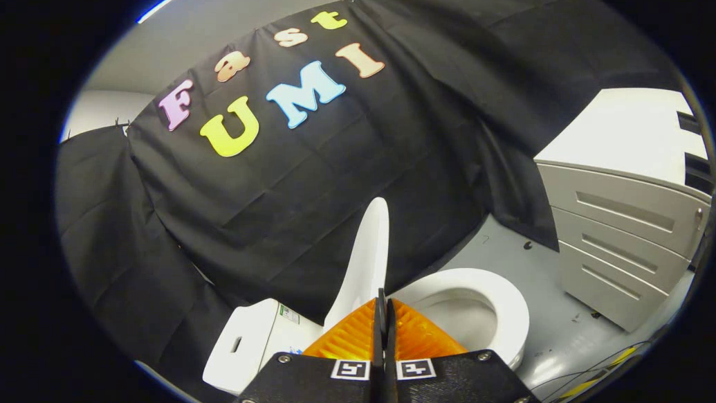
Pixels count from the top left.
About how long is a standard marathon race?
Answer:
A standard marathon is about 42.2 kilometres long.
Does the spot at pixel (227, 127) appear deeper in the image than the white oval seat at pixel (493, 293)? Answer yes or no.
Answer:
yes
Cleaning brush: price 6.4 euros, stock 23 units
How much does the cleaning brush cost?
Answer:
6.4 euros
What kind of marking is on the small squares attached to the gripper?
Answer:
Black and white blocky marker patterns
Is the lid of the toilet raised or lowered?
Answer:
The toilet lid is raised.
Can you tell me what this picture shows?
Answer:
A gripper with orange fingers is in front of a white toilet, with a black cloth backdrop carrying colourful letters and a white drawer cabinet to the right.
